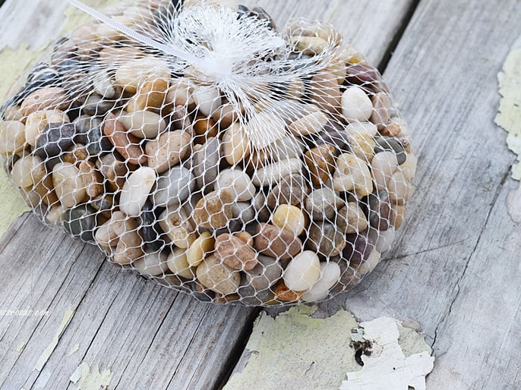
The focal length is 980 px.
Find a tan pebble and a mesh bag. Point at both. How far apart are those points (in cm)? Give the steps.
Tan pebble: at (123, 140), depth ≈ 39.4 cm
Mesh bag: at (213, 148), depth ≈ 39.1 cm
Gap in the image plane ≈ 3.6 cm
Depth gap = 39.4 - 39.1 = 0.3 cm
Straight-line distance = √(gap in the image plane² + depth gap²) = √(3.6² + 0.3²) = 3.6 cm
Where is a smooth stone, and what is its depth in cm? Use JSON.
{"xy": [206, 164], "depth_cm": 38.8}
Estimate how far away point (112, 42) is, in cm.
42.4
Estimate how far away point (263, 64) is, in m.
0.413
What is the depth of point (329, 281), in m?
0.392
